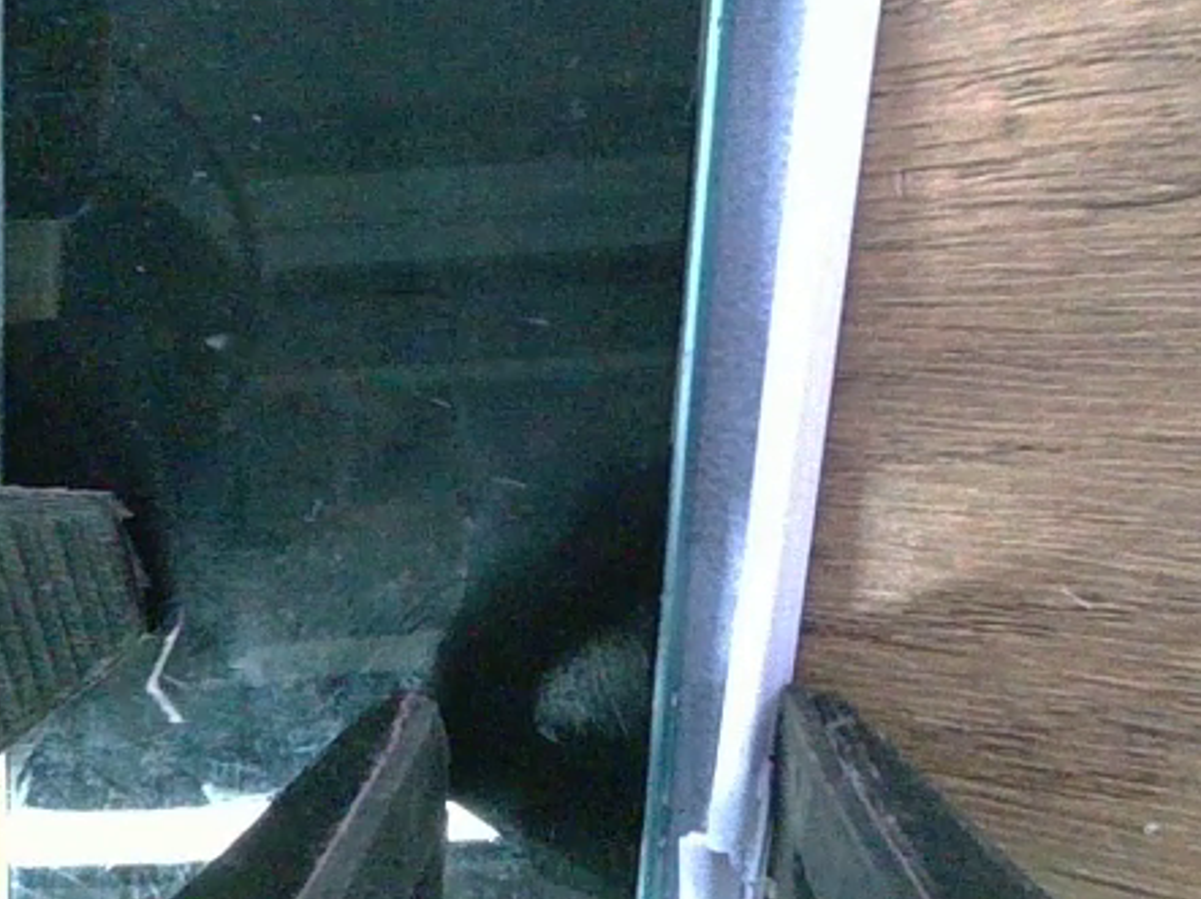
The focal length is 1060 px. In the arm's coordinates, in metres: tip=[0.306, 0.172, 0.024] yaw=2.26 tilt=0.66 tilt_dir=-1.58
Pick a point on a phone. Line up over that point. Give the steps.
Phone: pixel (360, 33)
Spot straight below the gripper: (609, 757)
Gap right in the picture ≈ -0.020 m
Gap up in the picture ≈ 0.065 m
Picture right, in the arm's axes = (cos(yaw), sin(yaw)) = (cos(2.26), sin(2.26)) = (-0.636, 0.772)
Picture up, in the arm's axes = (-sin(yaw), cos(yaw)) = (-0.772, -0.636)
Move = gap right × picture right + gap up × picture up = -0.020 × (-0.636, 0.772) + 0.065 × (-0.772, -0.636) = (-0.037, -0.057) m
Goal = tip + move = (0.306, 0.172) + (-0.037, -0.057) = (0.269, 0.115) m
Distance to move = √((-0.037)² + (-0.057)²) = 0.068 m
Lined up before moving (within 0.02 m)? 0.068 ≥ 0.02, so no
